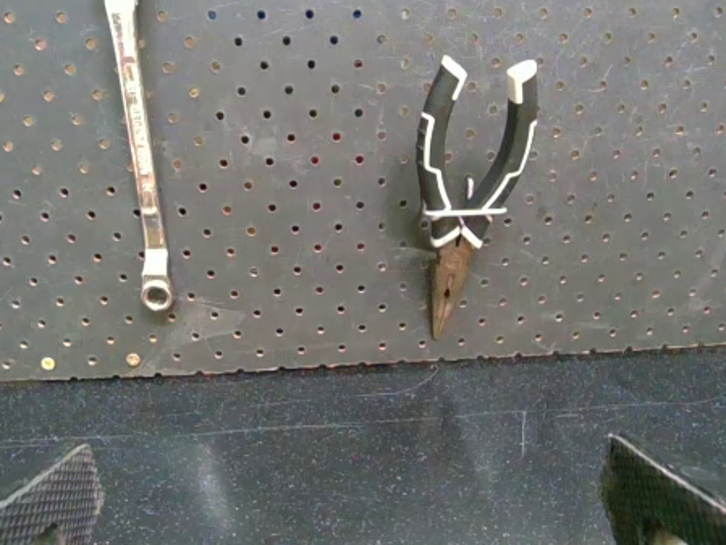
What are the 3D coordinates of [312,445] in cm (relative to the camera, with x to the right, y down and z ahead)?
(-2.8, 9.4, 28.3)

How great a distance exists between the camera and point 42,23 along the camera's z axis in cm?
26.4

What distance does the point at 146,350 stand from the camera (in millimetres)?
317

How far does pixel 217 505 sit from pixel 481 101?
0.258 metres

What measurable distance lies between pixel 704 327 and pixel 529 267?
13.4cm

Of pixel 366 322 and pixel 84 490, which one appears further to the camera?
pixel 366 322

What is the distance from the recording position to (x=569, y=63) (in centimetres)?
30.3

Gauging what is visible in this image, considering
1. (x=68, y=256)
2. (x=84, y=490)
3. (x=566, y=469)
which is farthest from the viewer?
(x=68, y=256)

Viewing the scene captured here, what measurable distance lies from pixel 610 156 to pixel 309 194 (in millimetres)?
182

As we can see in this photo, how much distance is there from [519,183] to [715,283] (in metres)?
0.154

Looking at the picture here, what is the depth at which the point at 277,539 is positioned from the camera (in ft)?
0.773

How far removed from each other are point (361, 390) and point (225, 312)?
9.6 centimetres

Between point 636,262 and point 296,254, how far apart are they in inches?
8.50

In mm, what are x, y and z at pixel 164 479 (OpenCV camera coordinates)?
(-101, 105, 260)

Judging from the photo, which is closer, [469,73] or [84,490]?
[84,490]

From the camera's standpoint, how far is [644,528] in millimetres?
82

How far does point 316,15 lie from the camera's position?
0.922 feet

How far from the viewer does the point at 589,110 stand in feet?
1.023

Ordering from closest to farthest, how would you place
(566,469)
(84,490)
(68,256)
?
(84,490) < (566,469) < (68,256)

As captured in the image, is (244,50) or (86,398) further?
(86,398)

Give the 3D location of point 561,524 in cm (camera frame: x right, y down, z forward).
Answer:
(9.3, 11.9, 24.9)

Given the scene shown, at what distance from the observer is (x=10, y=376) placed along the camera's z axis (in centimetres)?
31.1

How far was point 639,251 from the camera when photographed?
34.0cm
